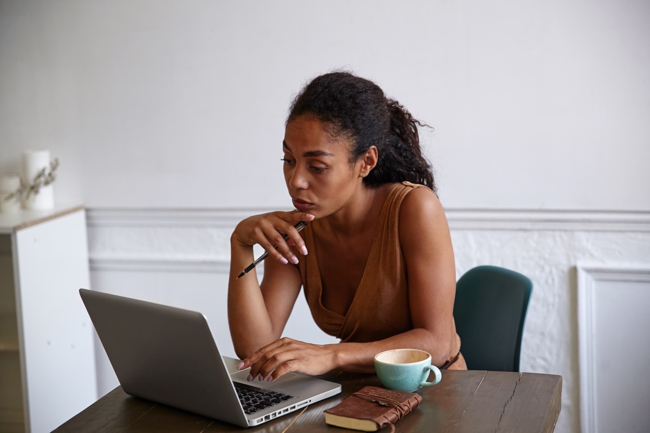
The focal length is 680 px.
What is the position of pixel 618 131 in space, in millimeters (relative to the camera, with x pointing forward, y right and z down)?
(2410, 1035, -299)

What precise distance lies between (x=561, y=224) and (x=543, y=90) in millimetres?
493

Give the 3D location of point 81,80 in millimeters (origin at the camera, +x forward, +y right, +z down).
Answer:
(2898, -1033, -578)

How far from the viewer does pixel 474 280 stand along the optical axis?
1.98m

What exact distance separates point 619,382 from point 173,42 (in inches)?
85.5

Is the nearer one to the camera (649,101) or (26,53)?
(649,101)

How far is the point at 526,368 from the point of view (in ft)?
8.53

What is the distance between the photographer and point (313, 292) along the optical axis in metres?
1.80

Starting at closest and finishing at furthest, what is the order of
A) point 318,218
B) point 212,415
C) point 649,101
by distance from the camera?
point 212,415 < point 318,218 < point 649,101

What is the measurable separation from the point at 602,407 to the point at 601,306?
0.38 metres

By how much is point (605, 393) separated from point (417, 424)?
1681 millimetres

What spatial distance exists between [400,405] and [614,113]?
5.51 ft

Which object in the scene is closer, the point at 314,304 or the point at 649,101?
the point at 314,304

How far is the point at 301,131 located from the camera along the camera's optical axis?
155cm

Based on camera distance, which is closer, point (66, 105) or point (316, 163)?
point (316, 163)

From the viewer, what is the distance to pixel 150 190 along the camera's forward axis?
2885 millimetres

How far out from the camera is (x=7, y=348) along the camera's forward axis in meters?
2.60

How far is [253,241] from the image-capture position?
1.60 m

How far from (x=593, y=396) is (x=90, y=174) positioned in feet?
7.25

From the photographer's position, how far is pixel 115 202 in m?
2.92

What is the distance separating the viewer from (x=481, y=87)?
251 cm

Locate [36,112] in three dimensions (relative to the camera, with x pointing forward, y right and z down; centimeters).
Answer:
(295, -125, -45)

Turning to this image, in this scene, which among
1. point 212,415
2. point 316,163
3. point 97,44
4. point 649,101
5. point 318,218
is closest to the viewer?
point 212,415
